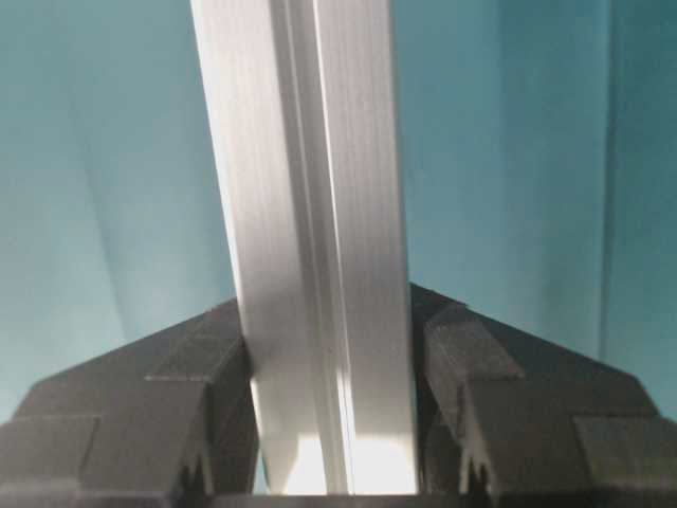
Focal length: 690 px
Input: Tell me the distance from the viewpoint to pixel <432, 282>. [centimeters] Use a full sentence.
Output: Looking through the camera, pixel <432, 282> is about 46.4 cm away.
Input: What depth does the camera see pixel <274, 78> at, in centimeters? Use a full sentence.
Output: In camera coordinates, pixel <274, 78> has a depth of 10.5 cm.
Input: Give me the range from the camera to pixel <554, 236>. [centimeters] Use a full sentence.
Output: The distance from the camera to pixel <554, 236> is 45.2 cm.
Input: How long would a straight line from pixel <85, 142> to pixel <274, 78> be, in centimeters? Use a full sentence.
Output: In the real scene, pixel <85, 142> and pixel <274, 78> are separated by 36.1 cm, point to point.
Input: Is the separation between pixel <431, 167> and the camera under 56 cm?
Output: yes
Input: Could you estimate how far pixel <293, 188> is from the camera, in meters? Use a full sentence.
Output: The depth of pixel <293, 188> is 0.109 m.
